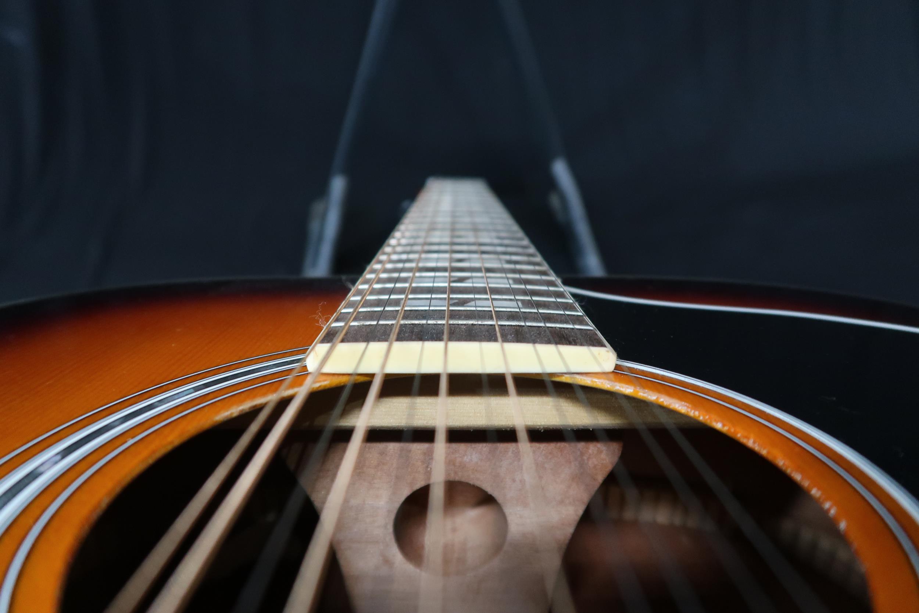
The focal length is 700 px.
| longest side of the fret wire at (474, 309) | 5.4 centimeters |
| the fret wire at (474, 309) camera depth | 15.8 centimeters |
